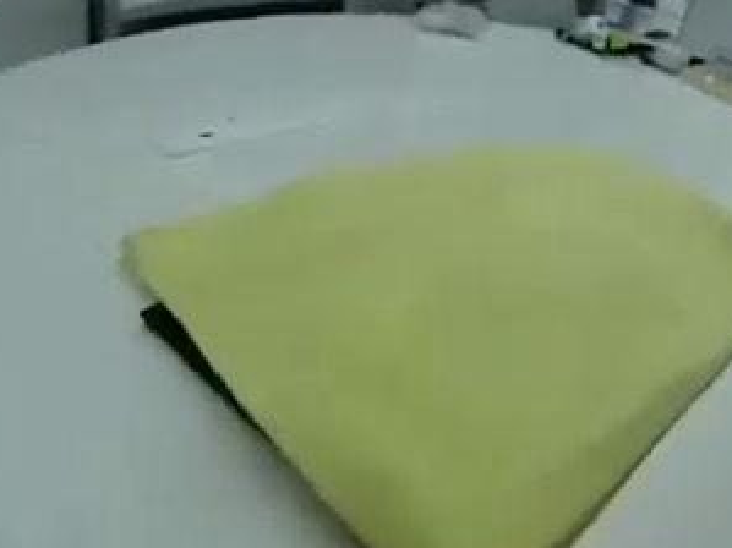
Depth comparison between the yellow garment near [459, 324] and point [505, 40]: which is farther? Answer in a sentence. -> That would be point [505, 40].
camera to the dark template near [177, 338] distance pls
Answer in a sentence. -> It's roughly 7.2 inches from the lens.
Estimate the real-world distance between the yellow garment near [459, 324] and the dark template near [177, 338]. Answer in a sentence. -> It's about 4.1 inches.
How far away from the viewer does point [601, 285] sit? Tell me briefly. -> 8.8 inches or so.
